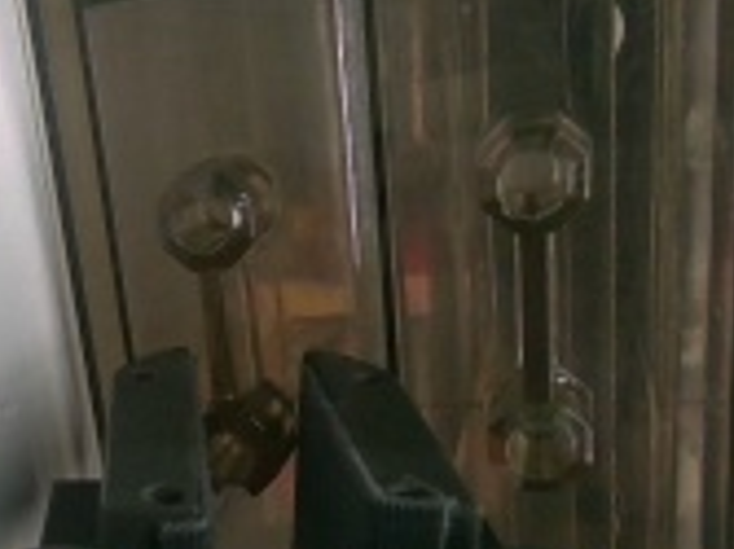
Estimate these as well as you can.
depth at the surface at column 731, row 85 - 8.3 cm
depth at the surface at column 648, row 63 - 8.5 cm
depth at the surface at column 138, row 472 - 7.3 cm
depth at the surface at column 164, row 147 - 9.1 cm
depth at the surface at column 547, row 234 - 8.7 cm
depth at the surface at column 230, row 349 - 9.5 cm
